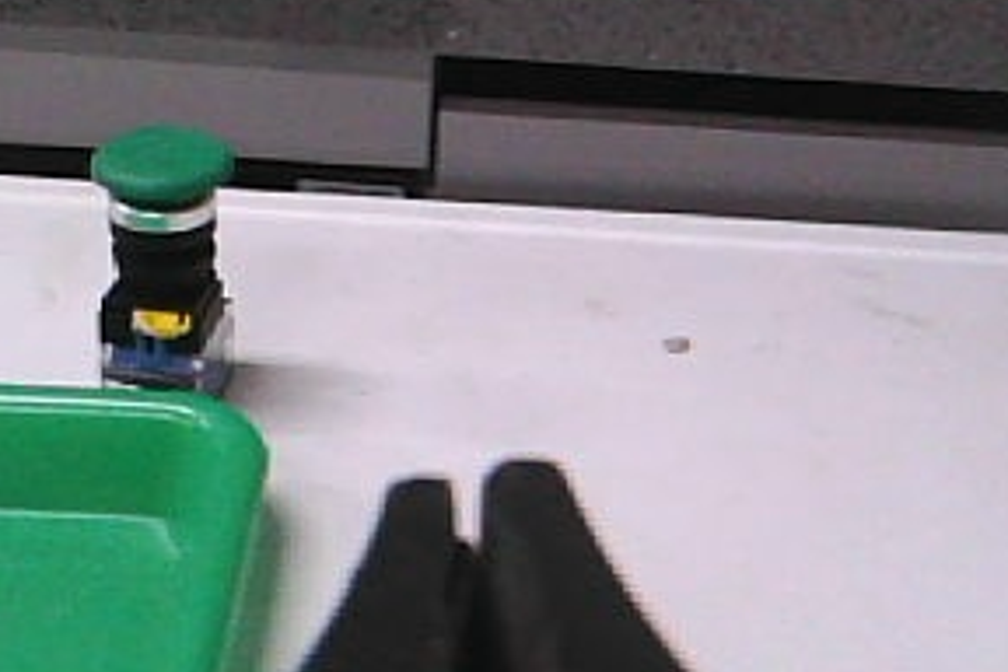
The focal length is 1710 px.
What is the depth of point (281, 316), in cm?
55.0
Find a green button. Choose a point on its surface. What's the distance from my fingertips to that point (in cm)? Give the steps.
Where the fingertips would meet: at (495, 599), depth ≈ 11.7 cm
Green button: at (159, 162), depth ≈ 47.0 cm
Ahead = object depth - fingertip depth = 47.0 - 11.7 = 35.3 cm
Right of the fingertips ≈ -9.0 cm
Down from the fingertips ≈ -2.4 cm
Total distance = √(ahead² + right² + down²) = √(35.3² + (-9.0)² + (-2.4)²) = 36.5 cm
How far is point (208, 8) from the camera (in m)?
0.60
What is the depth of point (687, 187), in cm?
63.0
